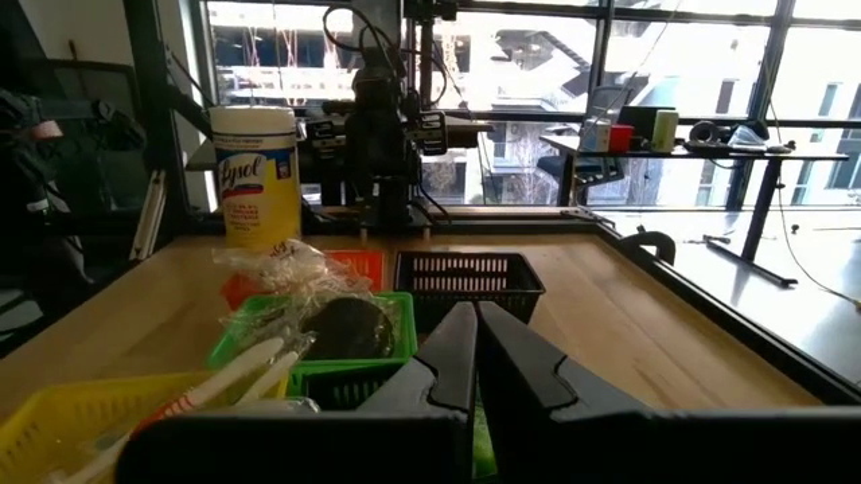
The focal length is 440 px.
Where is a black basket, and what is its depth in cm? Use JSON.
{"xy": [447, 277], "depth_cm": 53.9}
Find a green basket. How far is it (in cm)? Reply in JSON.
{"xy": [258, 303], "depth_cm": 38.5}
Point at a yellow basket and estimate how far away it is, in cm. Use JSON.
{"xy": [76, 412], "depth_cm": 27.6}
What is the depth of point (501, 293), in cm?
44.0
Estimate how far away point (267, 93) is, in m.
3.403
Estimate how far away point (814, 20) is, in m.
3.575
